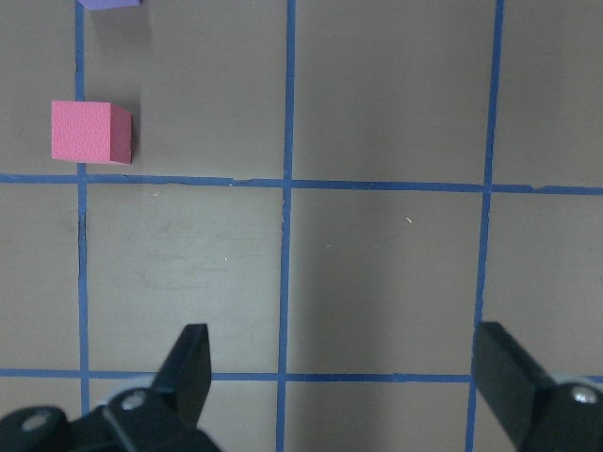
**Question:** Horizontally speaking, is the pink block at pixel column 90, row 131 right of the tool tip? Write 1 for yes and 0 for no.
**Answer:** 0

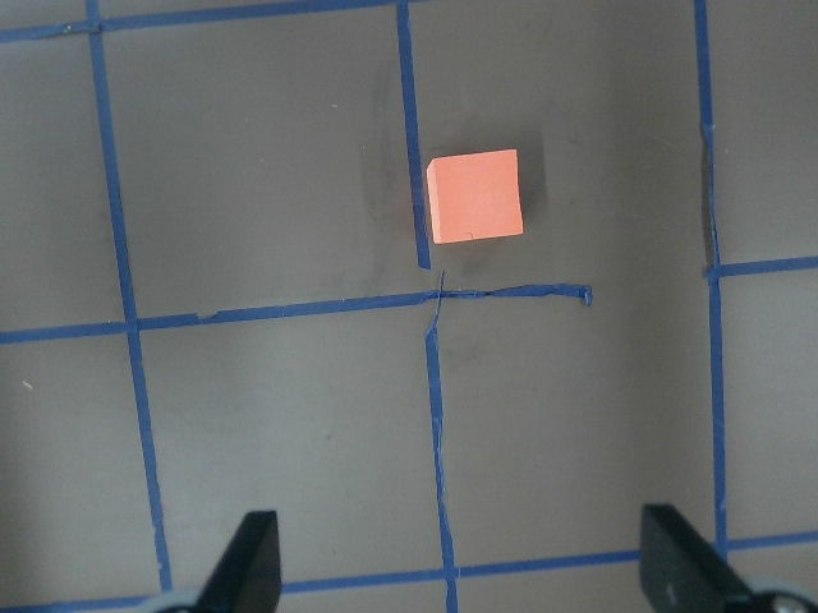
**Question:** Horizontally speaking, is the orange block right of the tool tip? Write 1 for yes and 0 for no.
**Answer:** 1

